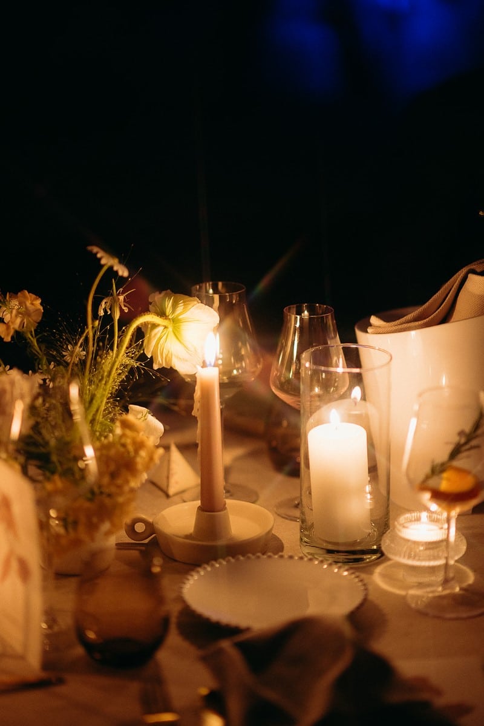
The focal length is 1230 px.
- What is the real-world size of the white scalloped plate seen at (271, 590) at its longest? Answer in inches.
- It comes to about 6.2 in.
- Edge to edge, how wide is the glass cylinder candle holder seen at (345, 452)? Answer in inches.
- The glass cylinder candle holder seen at (345, 452): about 3.1 in.
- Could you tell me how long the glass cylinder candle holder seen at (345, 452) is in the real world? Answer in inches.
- Around 7.9 in, longest side.
